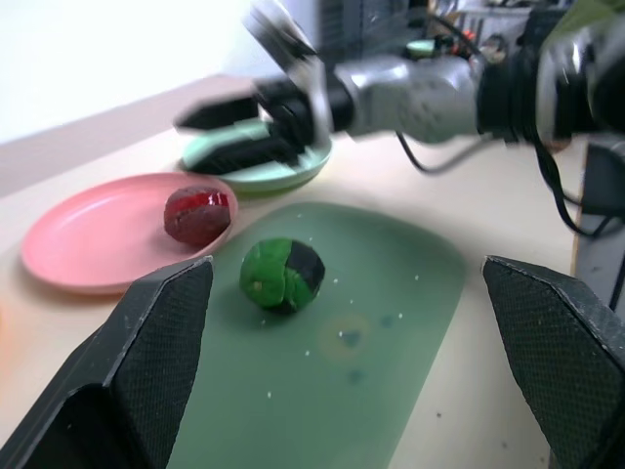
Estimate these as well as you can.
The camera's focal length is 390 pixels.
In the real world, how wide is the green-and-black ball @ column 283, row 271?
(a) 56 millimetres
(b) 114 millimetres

a

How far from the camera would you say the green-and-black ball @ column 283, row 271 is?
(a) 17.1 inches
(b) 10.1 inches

b

